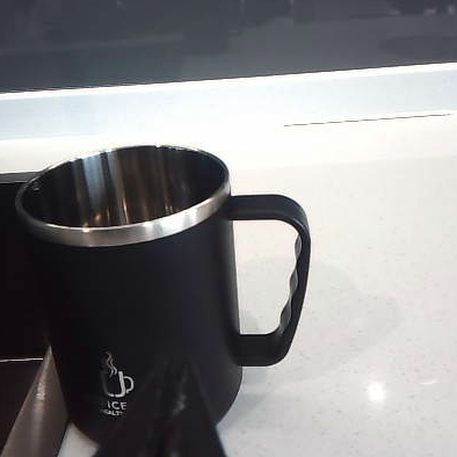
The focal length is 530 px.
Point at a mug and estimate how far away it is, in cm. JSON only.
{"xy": [137, 283], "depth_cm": 18.7}
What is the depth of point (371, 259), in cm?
34.5
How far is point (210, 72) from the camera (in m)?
0.603
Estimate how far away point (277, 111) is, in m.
0.599
